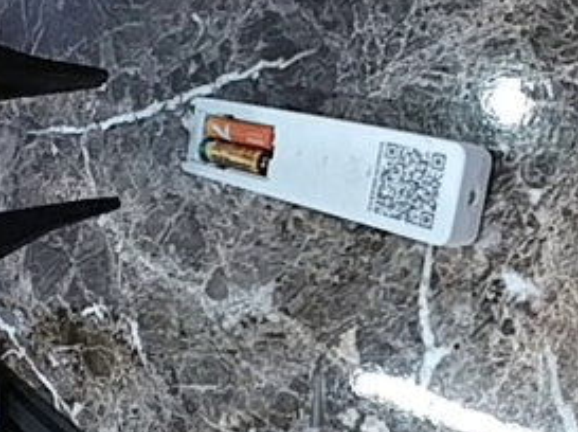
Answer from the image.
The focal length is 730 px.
### Which is more close to camera, the spot at pixel (386,301) or the spot at pixel (125,5)? Use a full sentence.
Between the spot at pixel (386,301) and the spot at pixel (125,5), the one more in the foreground is the spot at pixel (386,301).

### distance from camera to the spot at pixel (81,121)? Use a full sentence.
The spot at pixel (81,121) lies at roughly 445 mm from the camera.

### What margin of depth does the spot at pixel (244,113) have over the spot at pixel (513,37)? Use a full sentence.
The spot at pixel (244,113) is more remote from the camera than the spot at pixel (513,37) by 67 mm.

### What distance is there between the spot at pixel (236,248) and the spot at pixel (244,113)? Use a full sentence.
The spot at pixel (236,248) and the spot at pixel (244,113) sit about 67 mm from each other.

### The spot at pixel (24,320) closer than the spot at pixel (236,248)?
No.

### Judging from the image, how far is the spot at pixel (386,301) from the spot at pixel (513,37)? Use a full sentence.
The straight-line distance between the spot at pixel (386,301) and the spot at pixel (513,37) is 110 mm.

